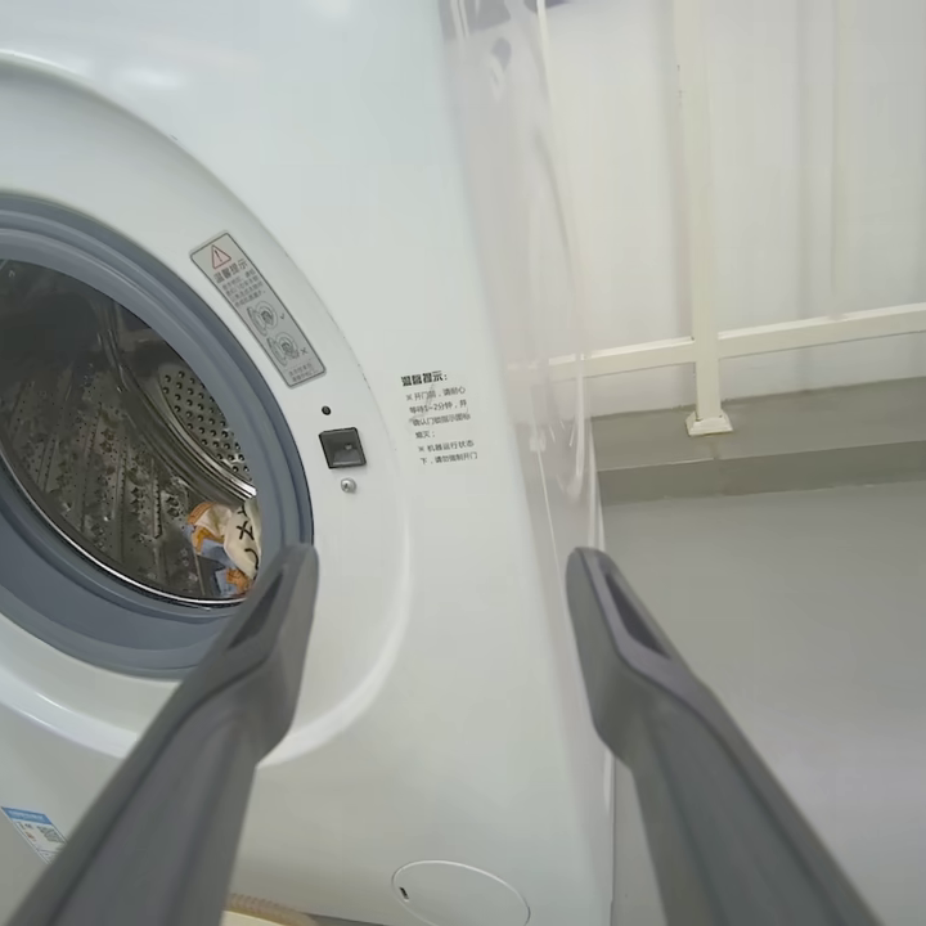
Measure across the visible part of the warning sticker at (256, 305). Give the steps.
Actual span ≈ 8.3 cm
Opposite edges: (207, 241), (311, 377)
Apparent span = √((311 - 207)² + (377 - 241)²) = 171 px
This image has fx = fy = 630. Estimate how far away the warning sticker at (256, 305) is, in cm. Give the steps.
Depth = focal length · actual span / apparent span = 630 · 8.3 / 171 = 30.6 cm
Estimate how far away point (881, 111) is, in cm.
81.3
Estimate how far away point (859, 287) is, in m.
0.920
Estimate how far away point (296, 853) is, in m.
0.508
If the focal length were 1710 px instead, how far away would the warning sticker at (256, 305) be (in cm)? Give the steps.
Depth = focal length · actual span / apparent span = 1710 · 8.3 / 171 = 83.0 cm
